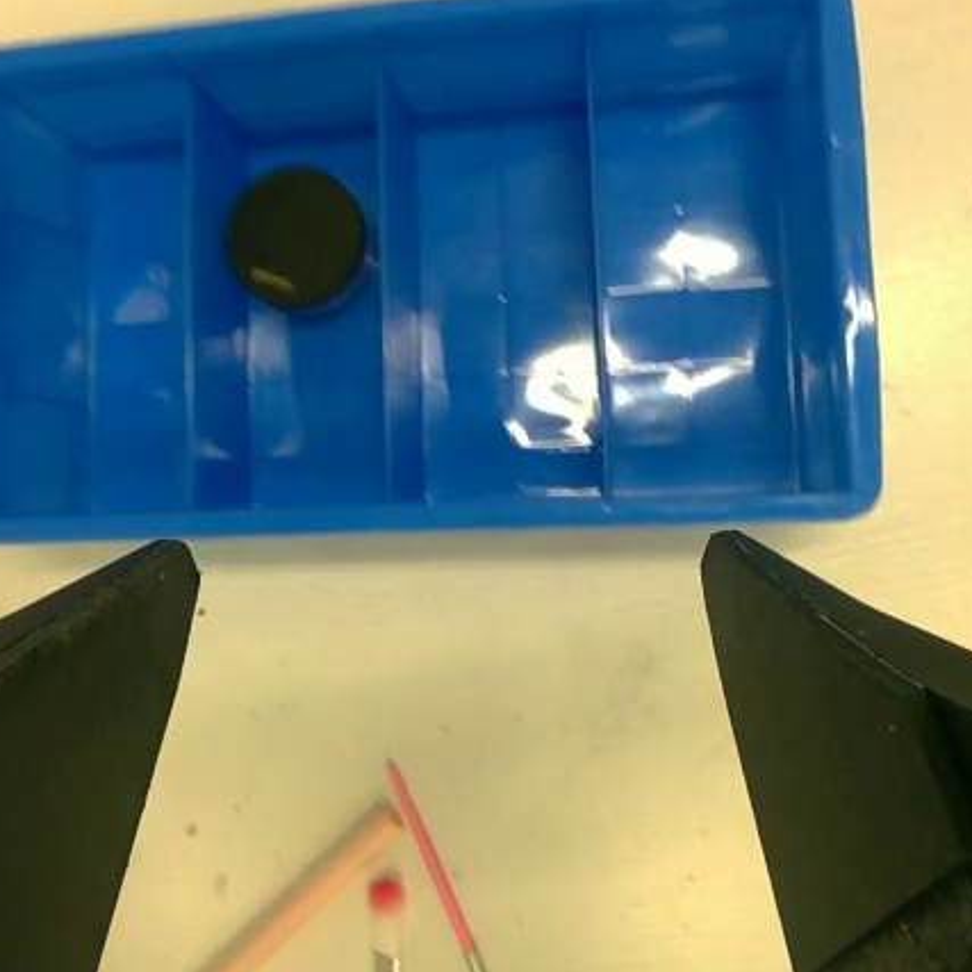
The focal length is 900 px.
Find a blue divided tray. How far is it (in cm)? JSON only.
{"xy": [606, 326], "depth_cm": 39.2}
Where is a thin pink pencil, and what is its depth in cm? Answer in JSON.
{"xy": [394, 772], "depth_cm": 39.6}
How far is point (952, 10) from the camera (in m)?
0.382
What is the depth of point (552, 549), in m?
0.393
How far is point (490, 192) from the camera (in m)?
0.403
